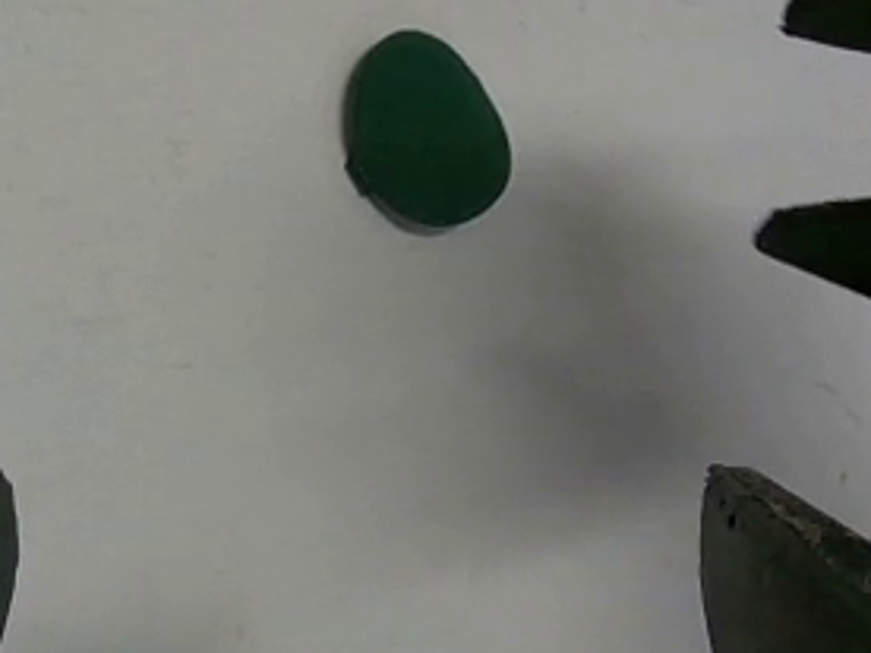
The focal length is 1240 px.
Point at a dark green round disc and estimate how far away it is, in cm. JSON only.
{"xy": [424, 127], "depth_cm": 32.6}
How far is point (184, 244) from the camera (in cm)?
27.9
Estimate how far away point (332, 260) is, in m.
0.31
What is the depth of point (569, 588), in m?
0.37
